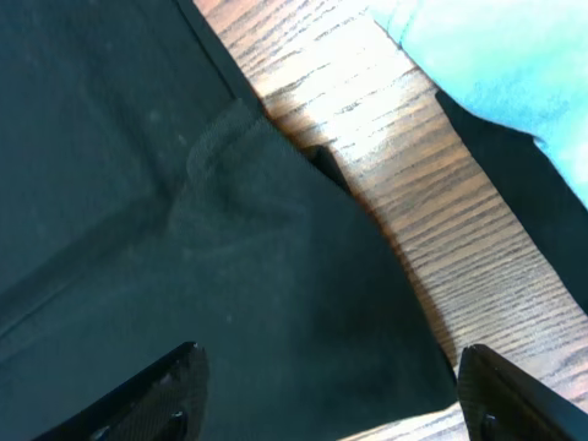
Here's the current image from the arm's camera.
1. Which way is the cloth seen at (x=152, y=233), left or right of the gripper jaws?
Left.
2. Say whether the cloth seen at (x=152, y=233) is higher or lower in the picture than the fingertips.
The cloth seen at (x=152, y=233) is higher in the picture.
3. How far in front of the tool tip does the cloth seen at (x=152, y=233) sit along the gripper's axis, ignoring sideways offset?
95 mm along the approach axis.
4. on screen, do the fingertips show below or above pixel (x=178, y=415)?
In the camera image, the fingertips are above pixel (x=178, y=415).
